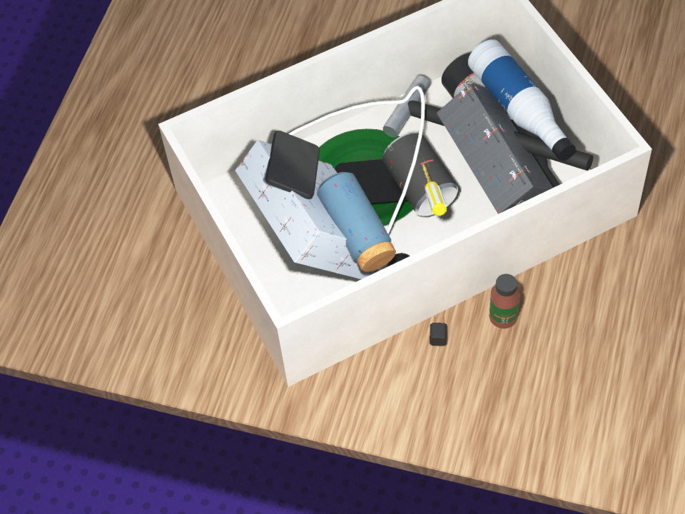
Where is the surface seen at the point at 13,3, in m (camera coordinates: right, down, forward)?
(-0.796, -0.613, 3.357)

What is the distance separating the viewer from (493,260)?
2012 mm

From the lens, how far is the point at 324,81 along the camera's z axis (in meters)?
2.153

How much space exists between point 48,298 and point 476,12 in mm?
806

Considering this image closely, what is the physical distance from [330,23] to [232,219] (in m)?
0.429

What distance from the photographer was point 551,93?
7.195ft

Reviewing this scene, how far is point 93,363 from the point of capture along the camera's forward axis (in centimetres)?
204.2

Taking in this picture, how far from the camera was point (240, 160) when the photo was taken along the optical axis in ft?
7.230

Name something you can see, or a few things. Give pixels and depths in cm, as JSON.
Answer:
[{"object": "bottle", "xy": [519, 95], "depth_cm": 207.1}]

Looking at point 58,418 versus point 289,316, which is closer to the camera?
point 289,316

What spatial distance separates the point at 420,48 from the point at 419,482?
0.869 m

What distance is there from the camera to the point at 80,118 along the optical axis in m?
2.293

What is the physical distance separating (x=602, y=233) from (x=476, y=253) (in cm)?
25.4

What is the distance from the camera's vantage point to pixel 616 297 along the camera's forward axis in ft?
6.740

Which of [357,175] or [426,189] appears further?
[357,175]

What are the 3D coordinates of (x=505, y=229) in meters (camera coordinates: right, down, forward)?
(0.230, -0.039, 1.959)

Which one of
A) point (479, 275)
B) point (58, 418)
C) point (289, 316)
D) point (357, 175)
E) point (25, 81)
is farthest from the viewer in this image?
point (25, 81)

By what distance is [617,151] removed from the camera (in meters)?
2.066
